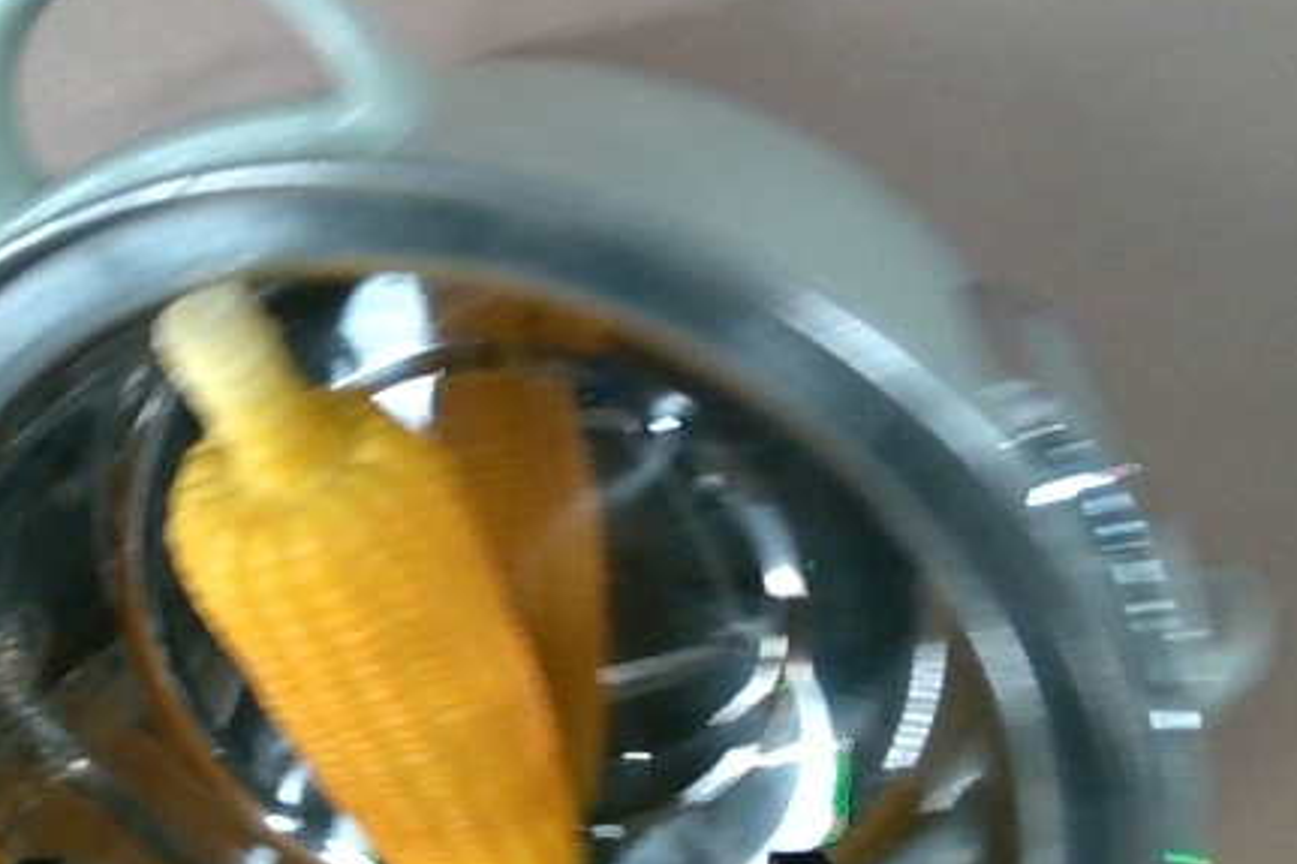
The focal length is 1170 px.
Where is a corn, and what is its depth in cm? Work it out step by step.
Location: (323, 537)
Endpoints: (259, 700), (483, 548)
Size in pixels = sqrt((483 - 259)^2 + (700 - 548)^2) = 271 px
True size ≈ 5.1 cm
Depth = focal length * true size / size in pixels = 1170 * 5.1 / 271 = 22.0 cm
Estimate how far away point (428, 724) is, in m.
0.218
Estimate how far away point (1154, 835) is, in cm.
16.6
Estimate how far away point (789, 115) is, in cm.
26.7
